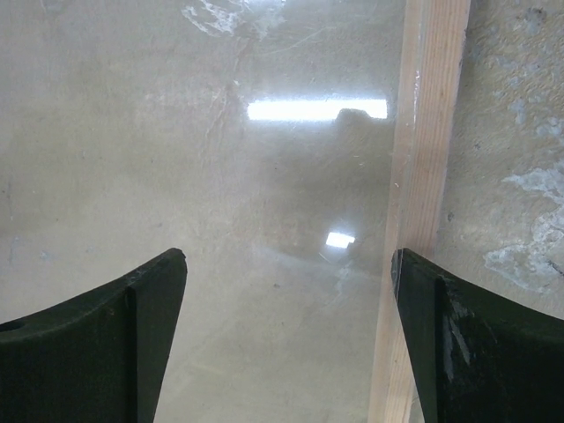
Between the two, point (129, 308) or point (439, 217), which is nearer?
point (129, 308)

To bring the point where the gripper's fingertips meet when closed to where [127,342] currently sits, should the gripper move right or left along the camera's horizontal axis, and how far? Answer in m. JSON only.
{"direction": "left", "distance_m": 0.042}

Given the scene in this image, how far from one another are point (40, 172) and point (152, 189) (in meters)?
0.073

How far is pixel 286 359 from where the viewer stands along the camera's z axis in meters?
0.220

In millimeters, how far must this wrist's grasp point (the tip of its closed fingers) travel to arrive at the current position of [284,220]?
42

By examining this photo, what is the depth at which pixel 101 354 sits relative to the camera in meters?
0.085

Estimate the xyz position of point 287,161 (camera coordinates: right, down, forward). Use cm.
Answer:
(0.3, -2.3, 17.9)

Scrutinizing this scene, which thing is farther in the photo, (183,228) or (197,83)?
(183,228)

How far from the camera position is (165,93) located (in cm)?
18.3

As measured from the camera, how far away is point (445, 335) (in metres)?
0.098

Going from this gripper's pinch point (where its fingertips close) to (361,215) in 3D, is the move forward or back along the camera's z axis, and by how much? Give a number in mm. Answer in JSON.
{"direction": "forward", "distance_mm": 28}

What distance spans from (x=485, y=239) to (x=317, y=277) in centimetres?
8.0

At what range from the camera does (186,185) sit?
0.198 m

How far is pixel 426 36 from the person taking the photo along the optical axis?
5.41 inches

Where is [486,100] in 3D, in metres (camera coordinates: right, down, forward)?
(0.080, -0.043, 0.148)

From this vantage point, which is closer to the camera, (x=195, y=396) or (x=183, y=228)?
(x=183, y=228)

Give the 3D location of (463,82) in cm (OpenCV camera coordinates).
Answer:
(7.1, -5.1, 14.8)

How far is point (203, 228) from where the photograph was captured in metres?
0.204

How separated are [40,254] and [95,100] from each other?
112 millimetres

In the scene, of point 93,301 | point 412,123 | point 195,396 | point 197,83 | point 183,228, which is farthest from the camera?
point 195,396

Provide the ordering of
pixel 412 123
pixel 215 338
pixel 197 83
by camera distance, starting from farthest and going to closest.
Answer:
1. pixel 215 338
2. pixel 197 83
3. pixel 412 123

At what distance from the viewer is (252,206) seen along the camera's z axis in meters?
0.192

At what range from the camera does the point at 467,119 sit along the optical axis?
0.152 meters

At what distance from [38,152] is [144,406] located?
0.558 ft

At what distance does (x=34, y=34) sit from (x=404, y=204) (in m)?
0.196

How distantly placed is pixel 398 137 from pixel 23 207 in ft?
0.723

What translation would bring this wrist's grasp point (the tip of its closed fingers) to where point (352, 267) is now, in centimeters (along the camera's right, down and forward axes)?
(3.2, 1.0, 3.9)
